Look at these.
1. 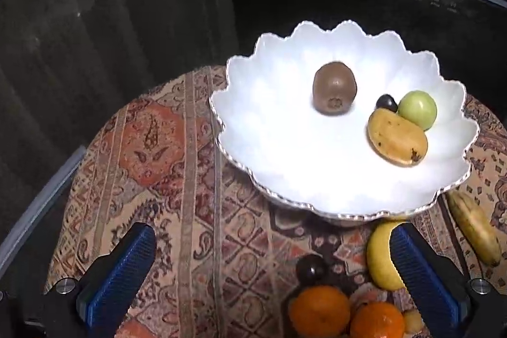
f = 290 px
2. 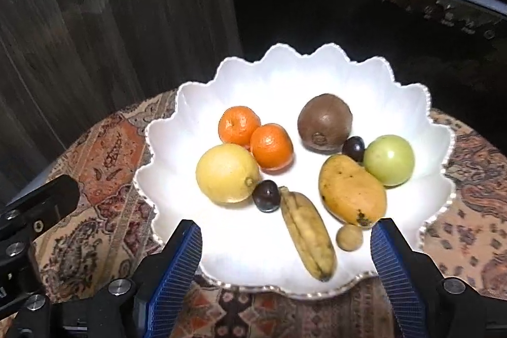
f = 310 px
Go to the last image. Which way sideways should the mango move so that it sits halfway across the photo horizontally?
Left
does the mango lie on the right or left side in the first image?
Right
